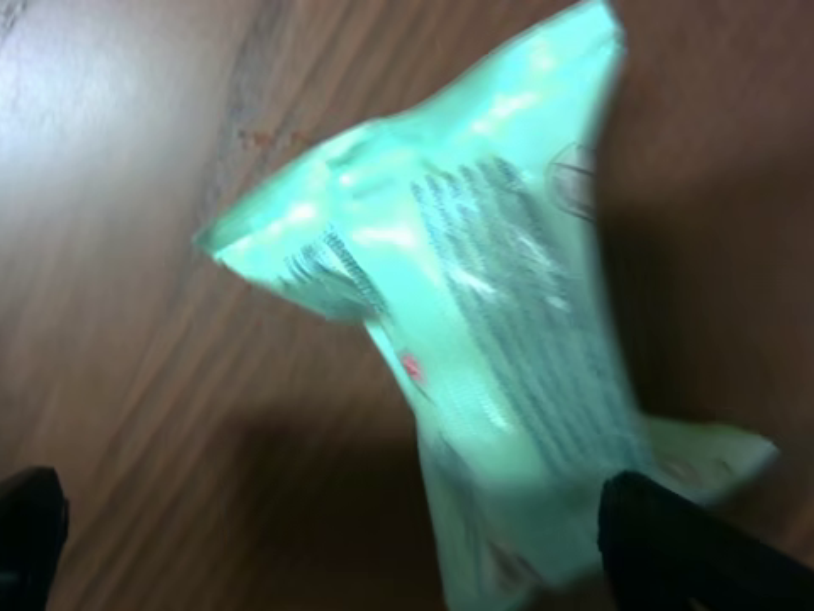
From the tips of the fingers, how far forward along the approach axis is the pale green soft pouch?
Answer:
0.020 m
How far to the left or right of where the gripper is pointing is the pale green soft pouch?
Answer:
right by 0.016 m
